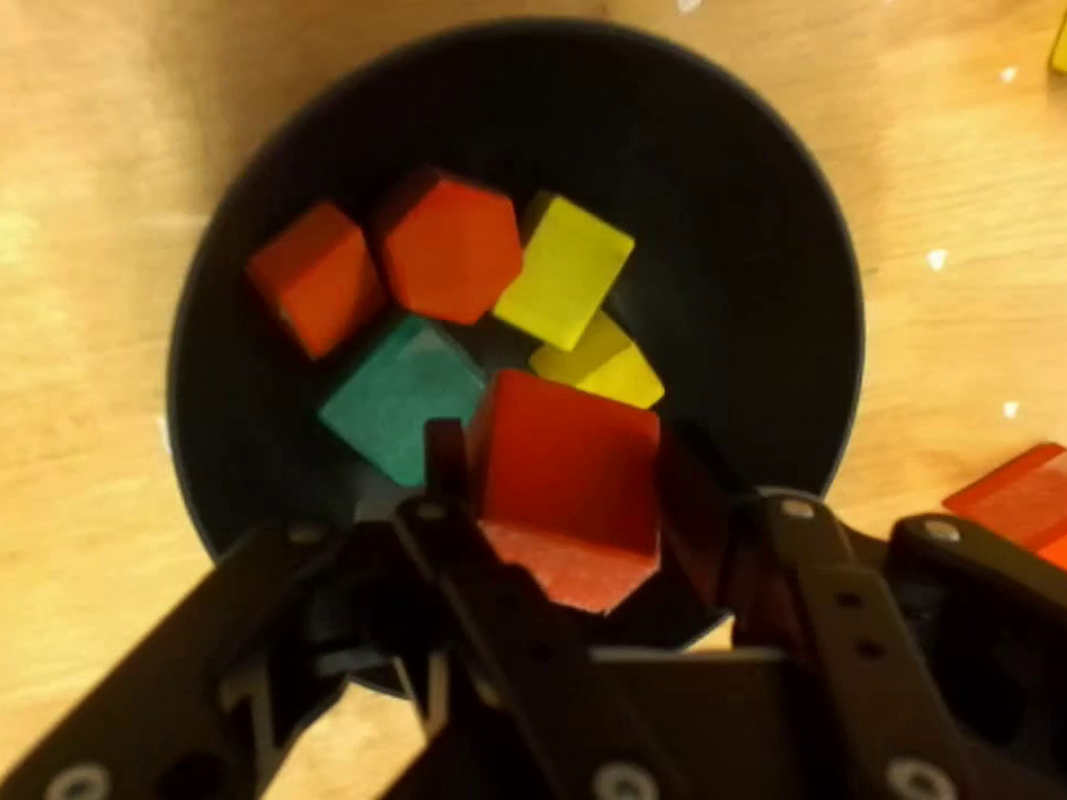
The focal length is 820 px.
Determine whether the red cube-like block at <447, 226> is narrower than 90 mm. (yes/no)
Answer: yes
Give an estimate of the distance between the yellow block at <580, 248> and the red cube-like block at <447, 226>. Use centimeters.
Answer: 4.1 cm
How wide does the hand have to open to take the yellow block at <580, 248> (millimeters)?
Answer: Probably around 26 mm.
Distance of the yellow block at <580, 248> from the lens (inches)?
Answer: 8.9 in or so.
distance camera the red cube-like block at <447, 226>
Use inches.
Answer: Looks like 8.2 in.
